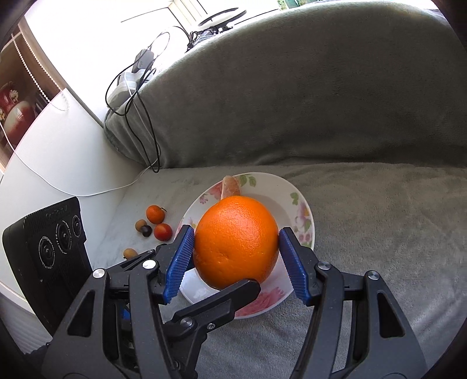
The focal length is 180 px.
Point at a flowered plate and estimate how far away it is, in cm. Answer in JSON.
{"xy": [278, 195], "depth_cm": 20.8}
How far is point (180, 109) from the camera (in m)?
0.27
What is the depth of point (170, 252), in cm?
8.6
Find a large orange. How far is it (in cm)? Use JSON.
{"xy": [237, 233], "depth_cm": 10.6}
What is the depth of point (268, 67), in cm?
16.3
